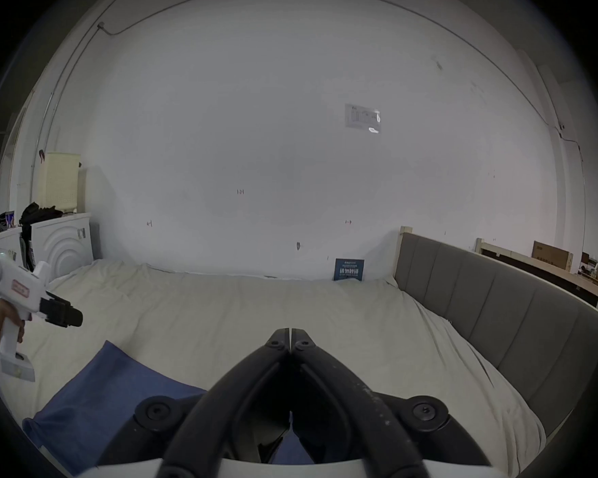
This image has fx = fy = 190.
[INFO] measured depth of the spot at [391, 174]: 40.9 in
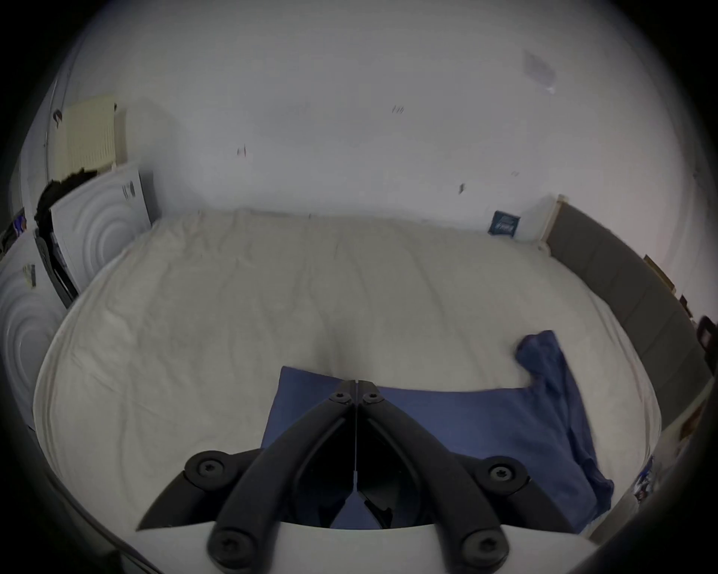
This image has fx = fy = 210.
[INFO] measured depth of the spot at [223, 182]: 30.7 in
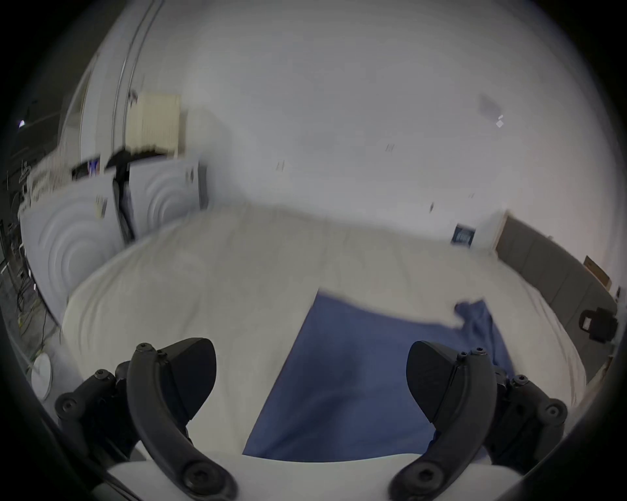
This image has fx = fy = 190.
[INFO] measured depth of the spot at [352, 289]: 19.8 in
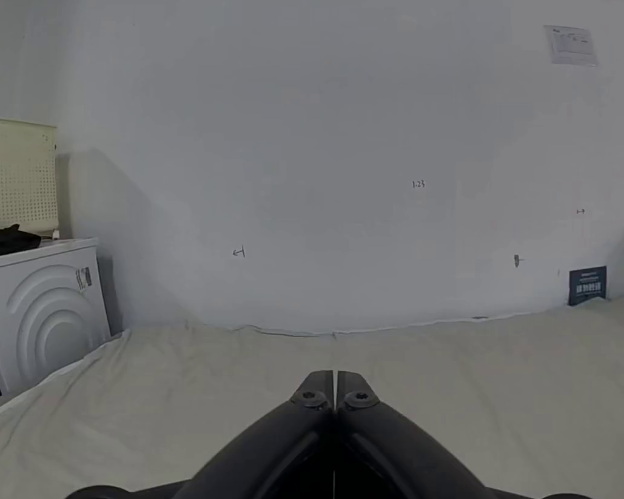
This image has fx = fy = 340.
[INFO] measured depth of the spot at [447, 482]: 2.2 in
